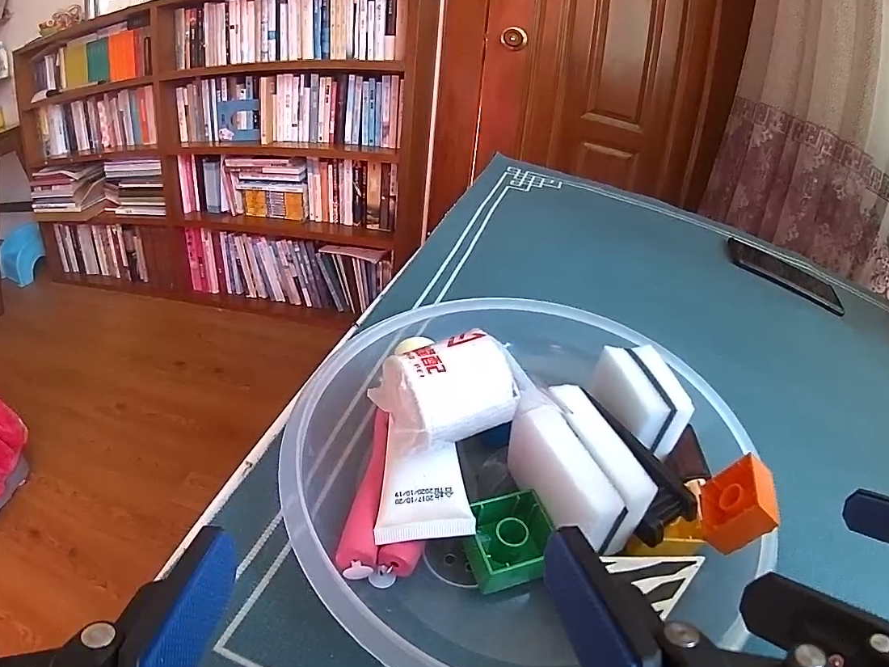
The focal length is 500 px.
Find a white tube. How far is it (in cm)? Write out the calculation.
Pixel: (423, 489)
Endpoints: (381, 491), (463, 481)
Apparent size = √((463 - 381)² + (491 - 481)²) = 83 px
Physical size ≈ 3.1 cm
Depth = focal length · physical size / apparent size = 500 · 3.1 / 83 = 18.7 cm
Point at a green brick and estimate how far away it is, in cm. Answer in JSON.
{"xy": [508, 538], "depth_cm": 18.2}
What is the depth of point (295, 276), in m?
1.533
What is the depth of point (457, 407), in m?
0.166
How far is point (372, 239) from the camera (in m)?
1.373
